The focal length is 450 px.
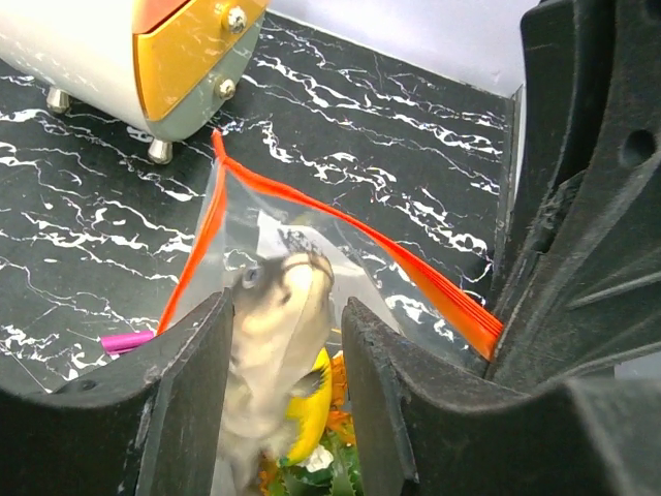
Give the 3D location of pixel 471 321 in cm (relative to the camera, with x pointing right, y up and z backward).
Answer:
(4.3, -2.3, -14.1)

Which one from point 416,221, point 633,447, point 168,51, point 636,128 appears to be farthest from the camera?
point 416,221

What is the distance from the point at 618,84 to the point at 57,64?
39.1 centimetres

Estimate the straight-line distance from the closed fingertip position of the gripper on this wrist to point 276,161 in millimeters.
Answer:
369

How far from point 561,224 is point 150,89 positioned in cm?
30.6

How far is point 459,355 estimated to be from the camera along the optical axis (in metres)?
0.433

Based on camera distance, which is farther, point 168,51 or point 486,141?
point 486,141

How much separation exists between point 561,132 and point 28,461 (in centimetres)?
14.9

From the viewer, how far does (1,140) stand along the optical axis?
0.420 metres

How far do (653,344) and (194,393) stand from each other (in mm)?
129

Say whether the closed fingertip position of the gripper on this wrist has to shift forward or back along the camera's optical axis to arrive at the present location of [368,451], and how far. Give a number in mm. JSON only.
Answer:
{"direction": "back", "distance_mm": 42}

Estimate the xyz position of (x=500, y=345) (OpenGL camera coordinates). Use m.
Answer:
(0.050, -0.029, -0.137)

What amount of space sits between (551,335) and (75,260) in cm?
38.2

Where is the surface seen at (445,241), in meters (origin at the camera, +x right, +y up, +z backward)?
(0.124, 0.007, -0.500)

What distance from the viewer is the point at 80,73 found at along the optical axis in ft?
1.132

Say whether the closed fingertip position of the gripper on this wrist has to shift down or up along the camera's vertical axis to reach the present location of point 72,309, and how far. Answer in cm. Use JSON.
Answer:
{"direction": "down", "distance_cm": 3.2}

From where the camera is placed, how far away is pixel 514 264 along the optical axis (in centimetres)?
14.2

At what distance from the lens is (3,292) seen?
35.0cm

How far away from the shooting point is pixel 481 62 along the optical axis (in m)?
0.664

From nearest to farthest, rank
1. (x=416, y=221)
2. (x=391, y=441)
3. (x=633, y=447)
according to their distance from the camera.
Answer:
1. (x=633, y=447)
2. (x=391, y=441)
3. (x=416, y=221)

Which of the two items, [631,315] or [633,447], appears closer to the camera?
[633,447]

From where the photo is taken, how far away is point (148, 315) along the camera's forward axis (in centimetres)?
37.3

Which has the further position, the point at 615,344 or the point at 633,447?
the point at 615,344

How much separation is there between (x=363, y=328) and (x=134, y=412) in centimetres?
6.4

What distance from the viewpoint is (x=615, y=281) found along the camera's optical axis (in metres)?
0.132

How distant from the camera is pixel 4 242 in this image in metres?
0.371

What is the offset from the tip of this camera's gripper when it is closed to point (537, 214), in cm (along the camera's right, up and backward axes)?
(7.8, 3.0, 0.7)
